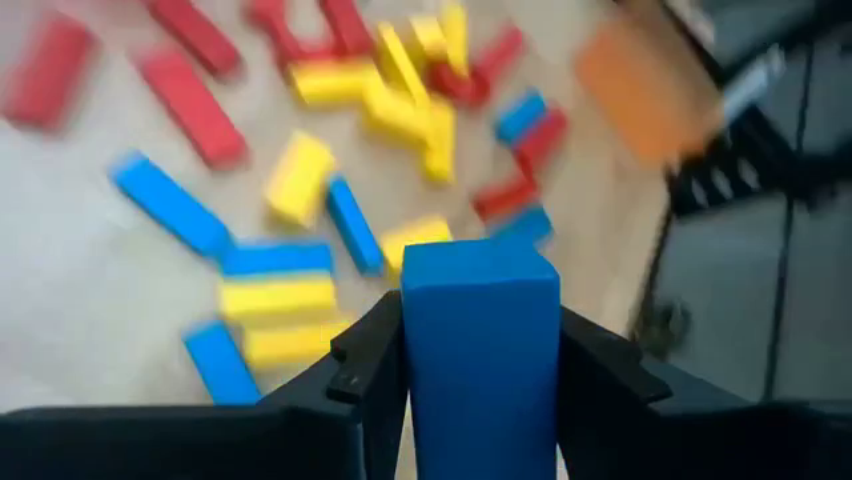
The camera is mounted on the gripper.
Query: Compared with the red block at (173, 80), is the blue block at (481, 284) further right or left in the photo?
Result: right
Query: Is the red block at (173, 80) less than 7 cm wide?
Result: Yes.
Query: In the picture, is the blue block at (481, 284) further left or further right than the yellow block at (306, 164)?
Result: right
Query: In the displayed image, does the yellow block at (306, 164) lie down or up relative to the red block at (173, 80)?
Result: down
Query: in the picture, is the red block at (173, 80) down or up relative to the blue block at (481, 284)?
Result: up
